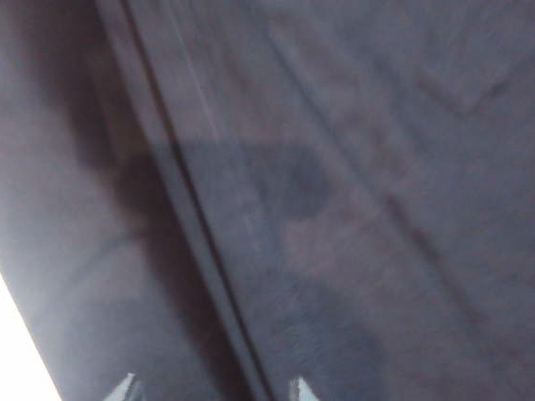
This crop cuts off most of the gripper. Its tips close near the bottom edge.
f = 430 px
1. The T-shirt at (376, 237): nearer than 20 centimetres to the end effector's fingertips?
Yes
